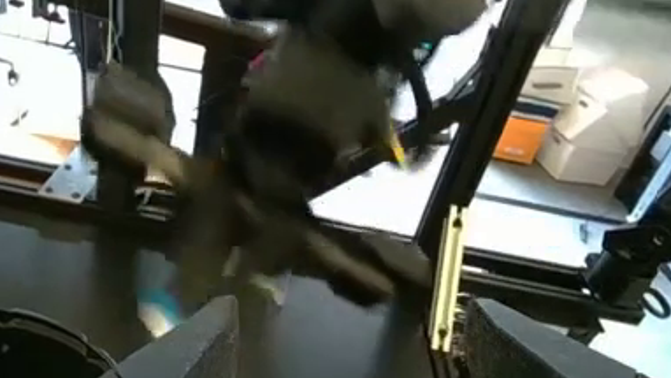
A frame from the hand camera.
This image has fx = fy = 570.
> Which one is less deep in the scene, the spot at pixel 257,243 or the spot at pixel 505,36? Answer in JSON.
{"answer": "spot at pixel 257,243"}
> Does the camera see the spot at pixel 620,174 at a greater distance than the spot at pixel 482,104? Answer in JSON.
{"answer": true}
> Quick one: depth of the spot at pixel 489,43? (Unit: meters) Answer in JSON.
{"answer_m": 0.542}
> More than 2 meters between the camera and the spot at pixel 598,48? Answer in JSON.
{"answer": true}
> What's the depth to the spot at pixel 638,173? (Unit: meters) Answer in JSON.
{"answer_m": 3.126}
